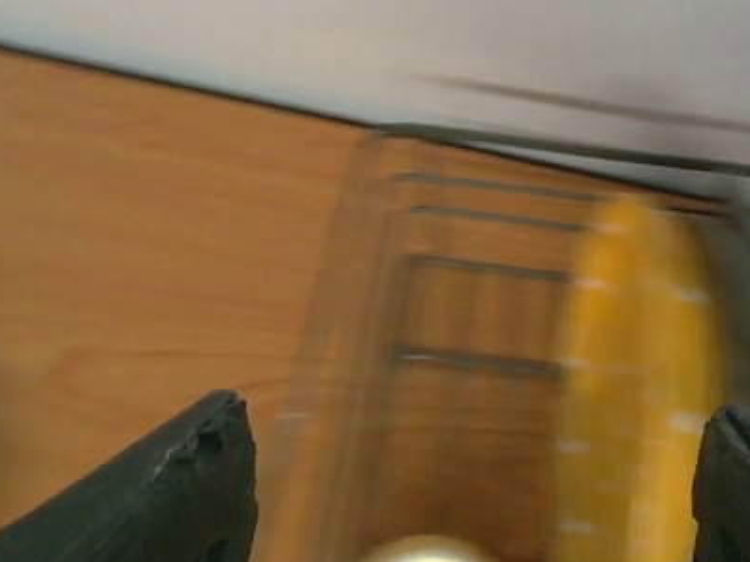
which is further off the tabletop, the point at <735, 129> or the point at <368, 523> the point at <735, 129>
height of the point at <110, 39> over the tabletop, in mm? 26 millimeters
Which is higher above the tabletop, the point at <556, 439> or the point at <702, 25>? the point at <702, 25>
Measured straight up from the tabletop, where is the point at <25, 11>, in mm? 37 millimeters
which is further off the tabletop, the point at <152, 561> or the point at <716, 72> the point at <152, 561>
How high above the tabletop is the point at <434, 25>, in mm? 107 millimeters
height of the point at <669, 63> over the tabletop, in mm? 116 millimeters
